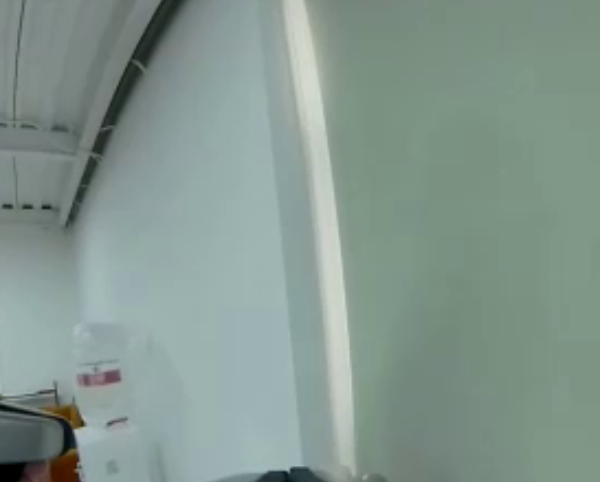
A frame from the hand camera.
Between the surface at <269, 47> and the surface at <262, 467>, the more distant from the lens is the surface at <269, 47>.
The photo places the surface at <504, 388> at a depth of 0.53m.
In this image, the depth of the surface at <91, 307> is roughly 2.75m.
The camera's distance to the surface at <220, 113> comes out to 1.02m.
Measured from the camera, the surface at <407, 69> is 0.75m away.
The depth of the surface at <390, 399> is 0.70m.
